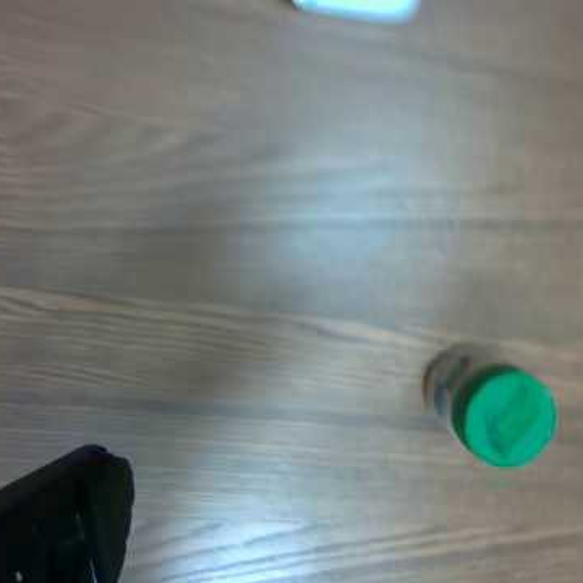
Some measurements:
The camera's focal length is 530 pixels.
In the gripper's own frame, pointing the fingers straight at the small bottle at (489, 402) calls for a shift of 3.0 inches to the right and 5.6 inches down.
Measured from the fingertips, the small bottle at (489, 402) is 10.3 inches away.
